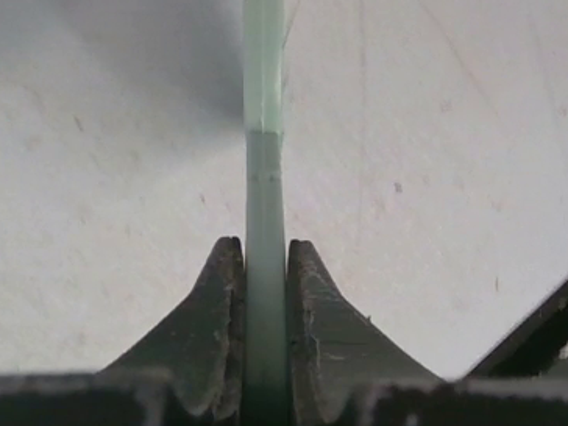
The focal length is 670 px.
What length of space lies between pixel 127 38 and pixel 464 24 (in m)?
0.16

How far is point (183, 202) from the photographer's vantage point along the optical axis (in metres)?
0.30

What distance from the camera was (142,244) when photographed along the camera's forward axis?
11.88 inches

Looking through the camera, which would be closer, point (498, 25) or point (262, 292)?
point (262, 292)

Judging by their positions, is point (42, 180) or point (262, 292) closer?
point (262, 292)

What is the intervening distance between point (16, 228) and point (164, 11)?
4.46 inches

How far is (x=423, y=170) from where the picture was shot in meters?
0.32

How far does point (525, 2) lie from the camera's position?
317 mm

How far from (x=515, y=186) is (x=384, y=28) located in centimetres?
10.4

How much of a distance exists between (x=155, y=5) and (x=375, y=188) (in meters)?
0.13

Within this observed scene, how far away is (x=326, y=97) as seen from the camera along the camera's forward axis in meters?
0.31

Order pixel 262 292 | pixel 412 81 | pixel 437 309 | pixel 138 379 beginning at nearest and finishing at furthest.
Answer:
pixel 138 379, pixel 262 292, pixel 412 81, pixel 437 309

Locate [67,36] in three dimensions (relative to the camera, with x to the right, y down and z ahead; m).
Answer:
(-0.091, -0.074, 0.278)

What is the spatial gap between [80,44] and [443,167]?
0.18m

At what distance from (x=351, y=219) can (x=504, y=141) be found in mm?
86

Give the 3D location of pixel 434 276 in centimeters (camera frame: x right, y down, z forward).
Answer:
(7.5, 3.1, 33.5)

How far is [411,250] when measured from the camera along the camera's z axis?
329mm

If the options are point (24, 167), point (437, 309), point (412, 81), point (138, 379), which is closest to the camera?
point (138, 379)

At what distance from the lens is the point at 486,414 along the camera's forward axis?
0.04 m

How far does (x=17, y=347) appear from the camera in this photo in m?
0.30

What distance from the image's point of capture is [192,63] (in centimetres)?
29.1

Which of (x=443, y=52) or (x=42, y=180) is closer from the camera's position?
(x=42, y=180)

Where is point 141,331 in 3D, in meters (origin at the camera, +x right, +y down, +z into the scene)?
(-0.065, 0.054, 0.309)
